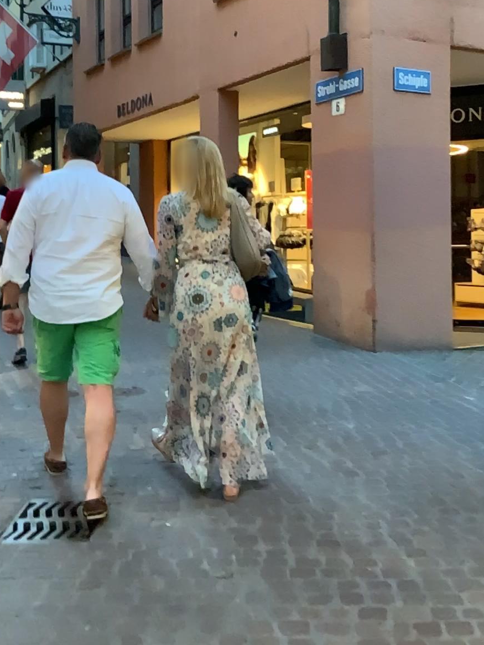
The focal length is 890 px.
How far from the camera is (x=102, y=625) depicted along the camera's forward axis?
115 inches

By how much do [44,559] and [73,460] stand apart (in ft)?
2.26

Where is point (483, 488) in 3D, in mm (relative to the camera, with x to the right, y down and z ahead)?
(1102, 752, 4170)

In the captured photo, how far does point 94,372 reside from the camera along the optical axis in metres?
4.02

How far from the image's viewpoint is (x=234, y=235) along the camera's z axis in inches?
164

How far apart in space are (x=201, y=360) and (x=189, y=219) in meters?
0.66

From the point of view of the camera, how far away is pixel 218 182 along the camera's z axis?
4166 mm

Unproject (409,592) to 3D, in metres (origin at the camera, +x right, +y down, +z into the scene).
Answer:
(0.57, 0.91, 3.13)

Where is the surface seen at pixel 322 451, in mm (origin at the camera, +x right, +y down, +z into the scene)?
(420, 672, 4761)

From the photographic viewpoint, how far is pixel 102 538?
3662 millimetres

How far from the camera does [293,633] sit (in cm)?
286

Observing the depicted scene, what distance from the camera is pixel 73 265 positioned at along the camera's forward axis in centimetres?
395

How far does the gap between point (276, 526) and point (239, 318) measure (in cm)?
94

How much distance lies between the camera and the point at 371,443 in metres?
4.88

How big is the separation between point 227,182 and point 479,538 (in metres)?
1.91

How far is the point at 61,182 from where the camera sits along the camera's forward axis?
3991mm
